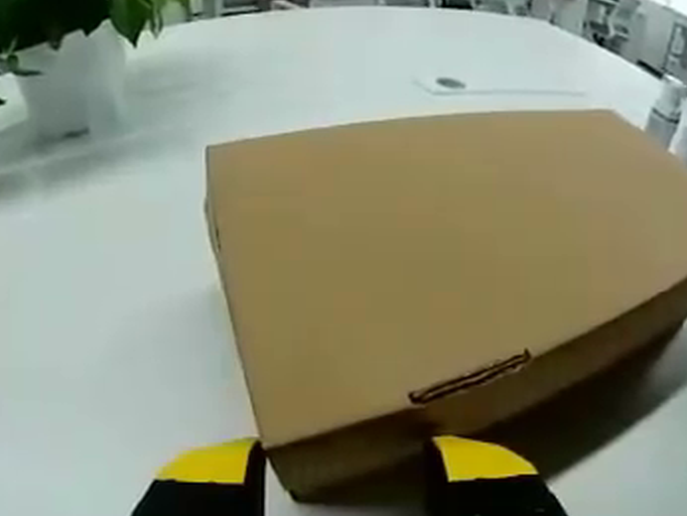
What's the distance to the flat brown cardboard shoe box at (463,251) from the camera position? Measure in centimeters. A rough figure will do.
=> 14cm
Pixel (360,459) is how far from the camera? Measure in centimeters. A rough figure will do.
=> 12cm
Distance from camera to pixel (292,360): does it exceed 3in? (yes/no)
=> Yes
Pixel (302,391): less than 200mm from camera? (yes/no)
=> Yes
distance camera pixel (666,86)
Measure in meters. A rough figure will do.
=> 0.30m
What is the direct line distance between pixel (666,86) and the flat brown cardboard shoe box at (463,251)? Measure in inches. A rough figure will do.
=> 14in
